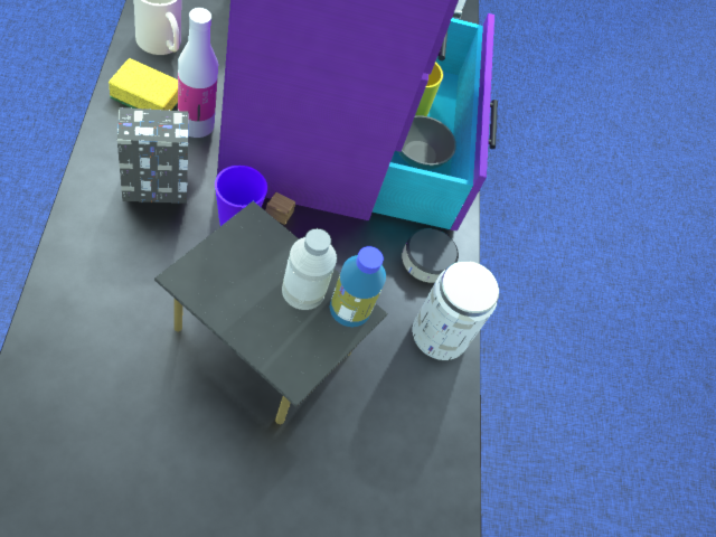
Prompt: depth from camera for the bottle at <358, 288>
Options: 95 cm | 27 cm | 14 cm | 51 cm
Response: 95 cm

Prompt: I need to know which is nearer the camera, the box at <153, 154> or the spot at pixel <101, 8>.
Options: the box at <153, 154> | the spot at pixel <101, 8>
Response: the box at <153, 154>

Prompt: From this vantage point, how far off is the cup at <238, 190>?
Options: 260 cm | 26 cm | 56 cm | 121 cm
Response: 121 cm

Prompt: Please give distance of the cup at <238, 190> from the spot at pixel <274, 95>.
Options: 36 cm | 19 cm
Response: 19 cm

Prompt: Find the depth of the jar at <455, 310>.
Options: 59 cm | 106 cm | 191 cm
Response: 106 cm

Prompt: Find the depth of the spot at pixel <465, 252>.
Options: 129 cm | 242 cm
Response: 129 cm

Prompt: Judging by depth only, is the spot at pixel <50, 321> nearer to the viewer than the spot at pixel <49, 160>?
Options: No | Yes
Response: Yes

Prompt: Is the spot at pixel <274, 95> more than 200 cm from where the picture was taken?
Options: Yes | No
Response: No

